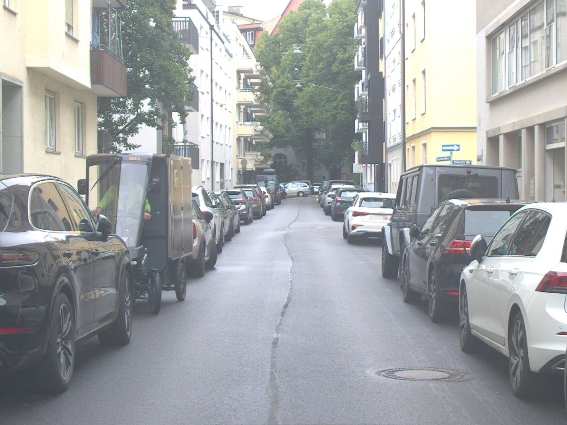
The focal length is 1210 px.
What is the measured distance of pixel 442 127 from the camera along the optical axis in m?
51.6

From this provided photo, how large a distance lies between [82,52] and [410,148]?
40.9 m

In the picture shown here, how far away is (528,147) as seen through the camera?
3206 cm

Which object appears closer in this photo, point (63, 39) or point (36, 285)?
point (36, 285)

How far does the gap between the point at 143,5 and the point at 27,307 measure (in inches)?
1260

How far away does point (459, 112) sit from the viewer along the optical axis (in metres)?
51.7

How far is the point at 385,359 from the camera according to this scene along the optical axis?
1103 centimetres

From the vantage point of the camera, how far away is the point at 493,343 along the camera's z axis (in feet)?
36.8

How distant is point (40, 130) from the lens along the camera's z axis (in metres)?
27.5

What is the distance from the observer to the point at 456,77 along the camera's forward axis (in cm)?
5165

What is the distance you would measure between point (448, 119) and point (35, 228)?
44.2 metres

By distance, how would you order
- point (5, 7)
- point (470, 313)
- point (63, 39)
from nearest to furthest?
point (470, 313), point (5, 7), point (63, 39)

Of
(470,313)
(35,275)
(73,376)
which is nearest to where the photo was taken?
(35,275)

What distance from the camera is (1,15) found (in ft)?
78.8

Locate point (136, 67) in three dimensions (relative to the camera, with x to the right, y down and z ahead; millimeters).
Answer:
(-4481, -4384, 37018)

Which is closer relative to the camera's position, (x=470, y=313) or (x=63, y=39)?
(x=470, y=313)

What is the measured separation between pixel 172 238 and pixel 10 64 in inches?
403

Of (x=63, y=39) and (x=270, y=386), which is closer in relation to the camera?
(x=270, y=386)

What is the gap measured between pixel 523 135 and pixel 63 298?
2483 centimetres

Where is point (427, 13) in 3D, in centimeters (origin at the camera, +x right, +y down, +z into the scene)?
(710, -975, 5986)

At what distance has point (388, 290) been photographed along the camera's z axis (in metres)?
18.6

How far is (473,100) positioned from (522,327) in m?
43.3

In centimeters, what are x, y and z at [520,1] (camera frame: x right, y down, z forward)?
(626, -552, 3189)
